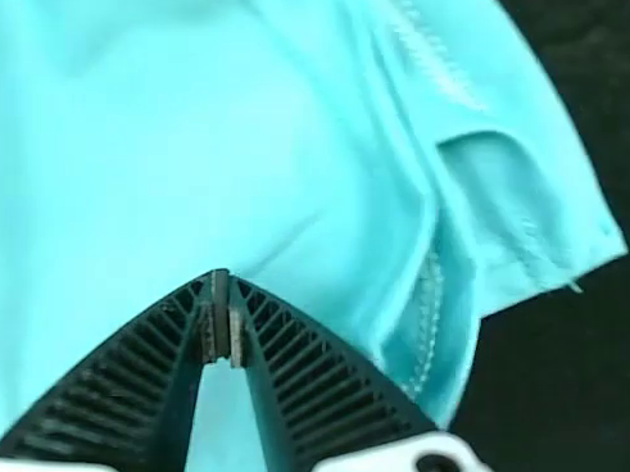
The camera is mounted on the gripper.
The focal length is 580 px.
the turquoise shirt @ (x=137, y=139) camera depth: 6 inches
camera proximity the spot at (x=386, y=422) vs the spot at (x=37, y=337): the spot at (x=386, y=422)
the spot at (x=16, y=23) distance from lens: 6 inches
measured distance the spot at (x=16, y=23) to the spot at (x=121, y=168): 2 inches
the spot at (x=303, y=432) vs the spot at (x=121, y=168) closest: the spot at (x=303, y=432)
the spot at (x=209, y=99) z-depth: 6 inches
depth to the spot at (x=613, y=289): 8 inches
